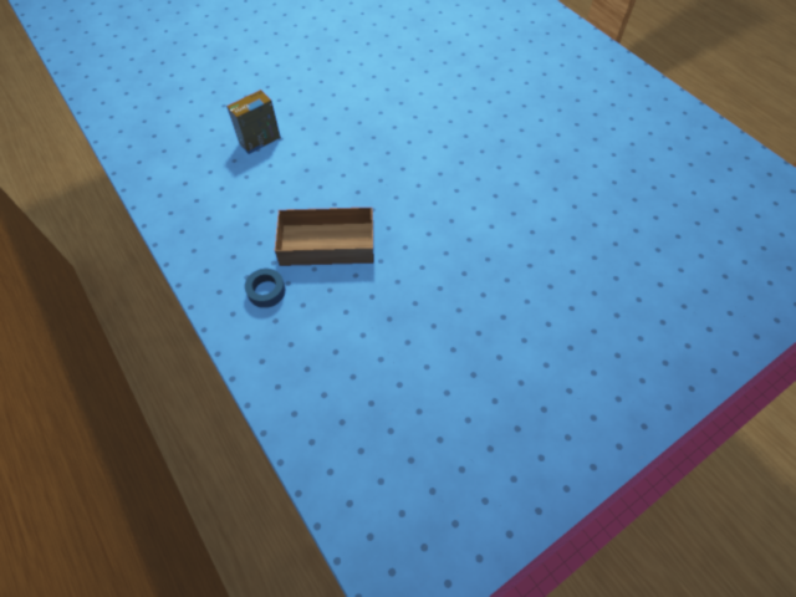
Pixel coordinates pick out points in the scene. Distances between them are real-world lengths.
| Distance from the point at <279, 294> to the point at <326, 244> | 0.108 metres |
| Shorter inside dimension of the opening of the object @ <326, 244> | 0.068 metres |
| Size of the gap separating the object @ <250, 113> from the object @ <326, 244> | 0.159 metres |
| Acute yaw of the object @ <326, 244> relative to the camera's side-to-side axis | 2° |
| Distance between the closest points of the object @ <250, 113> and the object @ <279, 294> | 0.236 metres |
